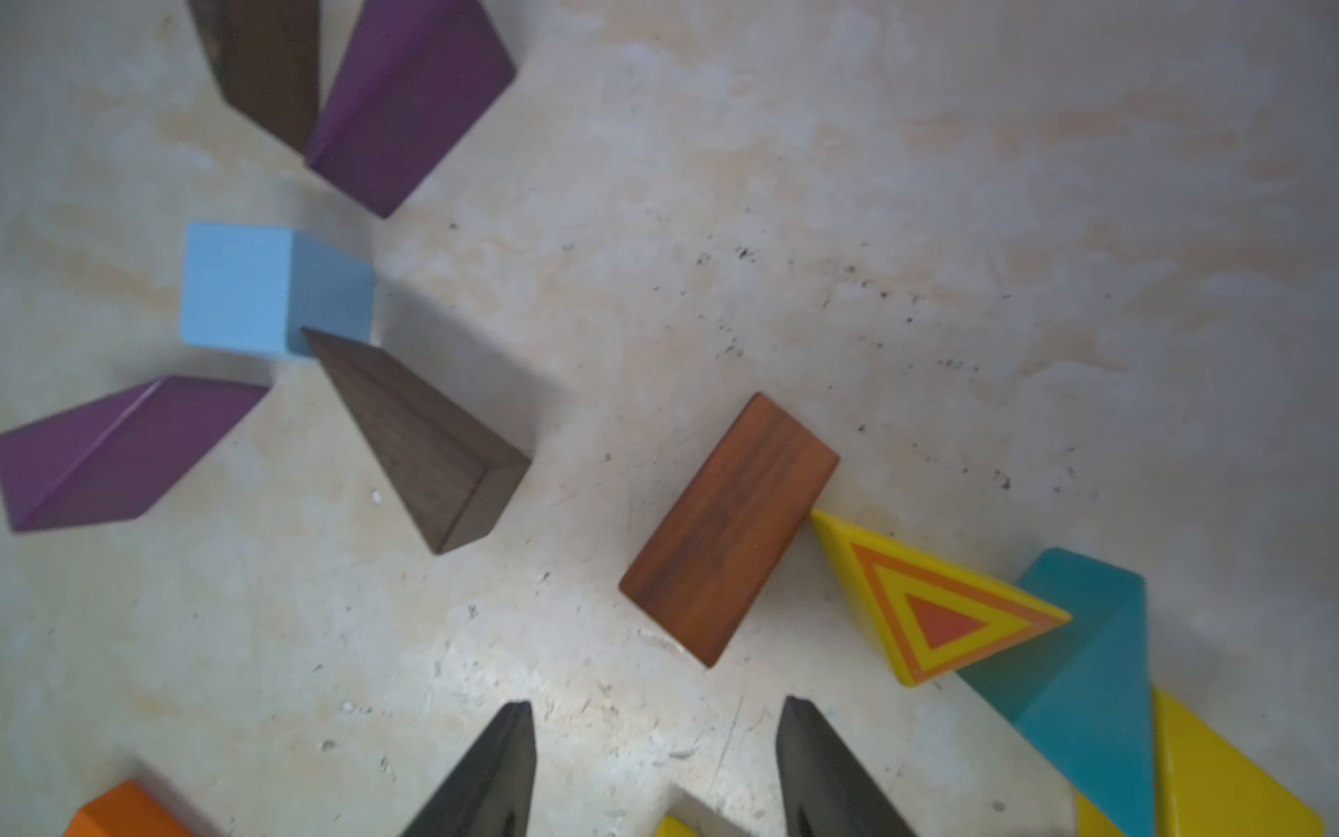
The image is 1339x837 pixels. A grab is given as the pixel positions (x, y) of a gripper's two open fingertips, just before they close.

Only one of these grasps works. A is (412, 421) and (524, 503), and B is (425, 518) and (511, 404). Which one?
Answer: B

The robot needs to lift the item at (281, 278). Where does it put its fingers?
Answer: [[362, 462], [404, 269]]

